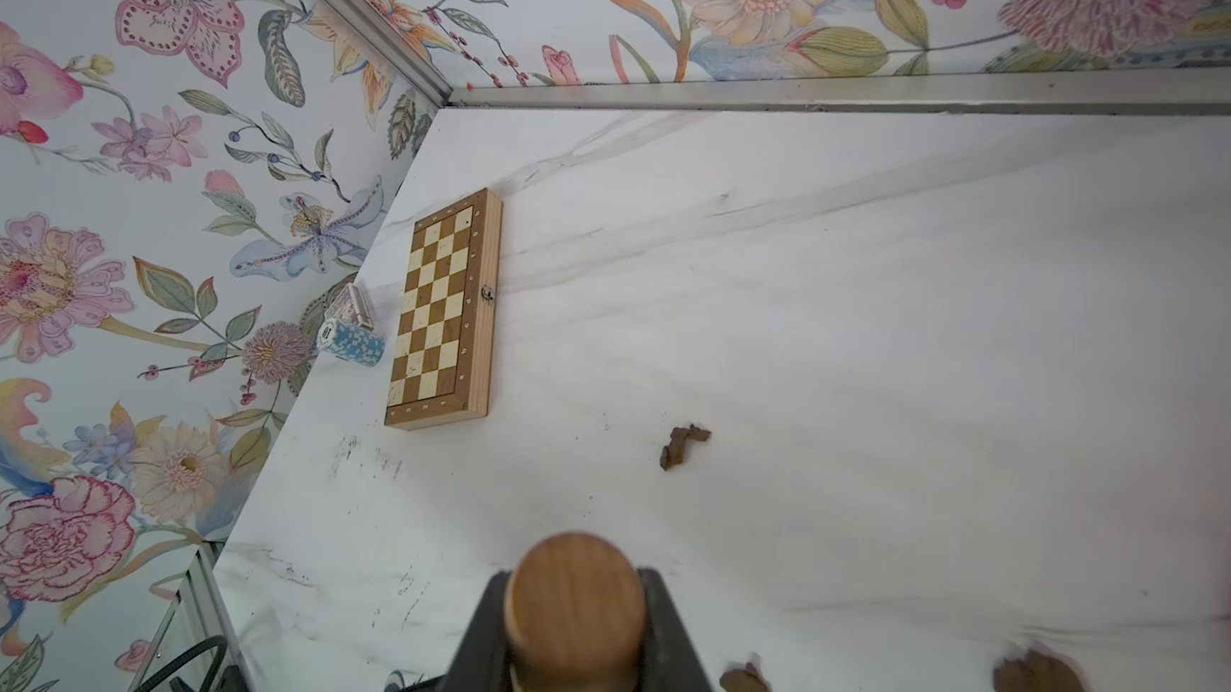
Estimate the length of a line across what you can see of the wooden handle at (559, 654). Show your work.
Actual size ≈ 1.8 cm
Edge pixels: (512, 654), (638, 654)
Size in the image = 638 - 512 = 126 px
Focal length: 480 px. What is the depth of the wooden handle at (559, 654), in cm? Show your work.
Depth = focal length · actual size / size in the image = 480 · 1.8 / 126 = 6.9 cm
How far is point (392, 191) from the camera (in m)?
0.77
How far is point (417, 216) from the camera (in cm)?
66.0
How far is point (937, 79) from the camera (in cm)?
34.3
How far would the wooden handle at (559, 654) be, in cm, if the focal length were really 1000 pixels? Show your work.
Depth = focal length · actual size / size in the image = 1000 · 1.8 / 126 = 14.3 cm
